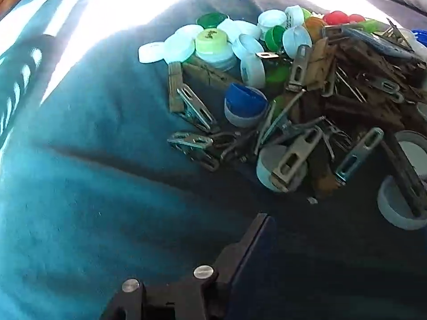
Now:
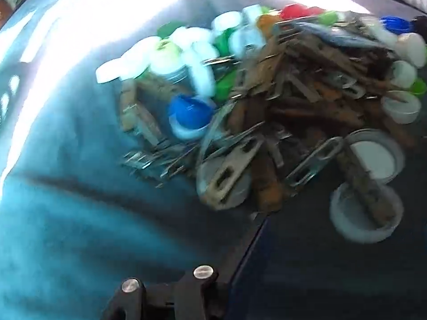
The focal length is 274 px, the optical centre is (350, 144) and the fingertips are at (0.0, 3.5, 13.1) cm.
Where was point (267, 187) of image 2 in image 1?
[324, 175]
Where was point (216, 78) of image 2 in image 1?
[266, 71]
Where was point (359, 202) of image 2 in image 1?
[401, 194]
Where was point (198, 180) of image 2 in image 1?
[258, 164]
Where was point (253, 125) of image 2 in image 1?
[314, 118]
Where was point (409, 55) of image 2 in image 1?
out of view
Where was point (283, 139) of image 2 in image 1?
[335, 132]
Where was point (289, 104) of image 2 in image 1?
[340, 102]
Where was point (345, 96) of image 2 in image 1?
[388, 100]
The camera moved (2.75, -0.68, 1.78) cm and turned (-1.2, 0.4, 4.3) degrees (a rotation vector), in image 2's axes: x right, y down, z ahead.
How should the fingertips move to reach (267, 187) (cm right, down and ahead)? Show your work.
In image 1: (324, 175)
Lens distortion: small
With the camera's turn undone = (324, 175) rotated by (1.2, -0.4, -4.3) degrees = (324, 171)
Disparity in x = 324 - 267 = 57 px
Pixels from centre = 324 - 350 = -26 px
Depth = (focal length * move right - pixels from centre * move ahead) / disparity = (274 * 2.75 - (-26) * 1.78) / 57 = (753.5 - (-46.28)) / 57 = 799.78 / 57 = 14.0 cm
Right of the camera: about -4.4 cm
Down from the camera: about 2.3 cm
Offset = (right, down, depth) - fingertips = (-4.4, 2.3, 14.0) - (0.0, 3.5, 13.1) = (-4.4, -1.2, 0.9) cm
Between the fingers? maybe
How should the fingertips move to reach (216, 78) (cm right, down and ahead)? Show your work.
In image 1: (266, 71)
Lens distortion: too large to triangulate
Depth by eye: about 17.6 cm
Right of the camera: about -9.6 cm
Down from the camera: about -4.7 cm
Offset = (right, down, depth) - fingertips = (-9.6, -4.7, 17.6) - (0.0, 3.5, 13.1) = (-9.6, -8.2, 4.5) cm
Between the fingers? no
